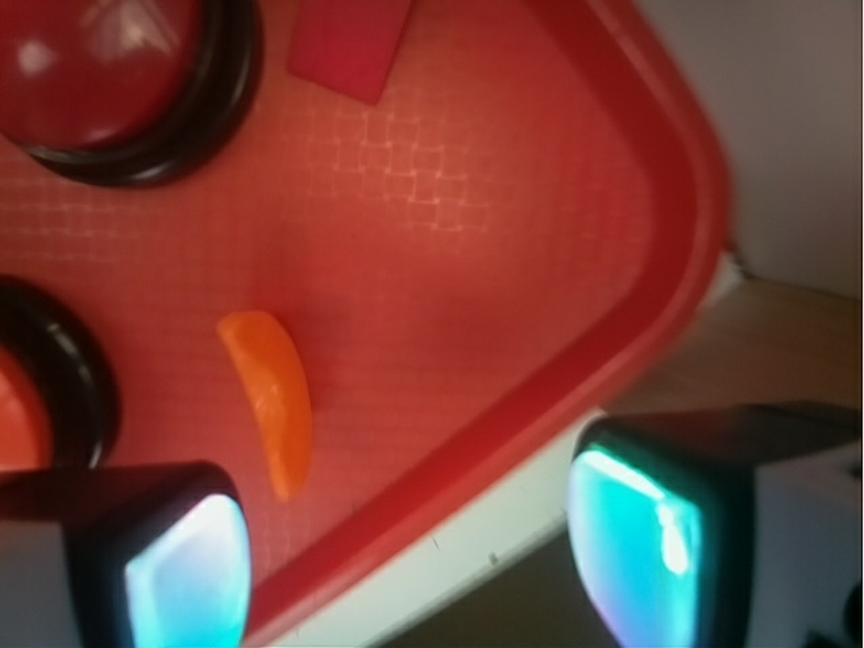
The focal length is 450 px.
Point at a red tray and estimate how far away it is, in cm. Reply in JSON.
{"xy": [567, 230], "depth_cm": 15.4}
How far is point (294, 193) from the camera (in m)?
0.143
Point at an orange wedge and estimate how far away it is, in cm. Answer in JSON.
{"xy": [270, 398], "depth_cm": 13.5}
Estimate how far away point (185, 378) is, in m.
0.154
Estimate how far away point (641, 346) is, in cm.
15.1
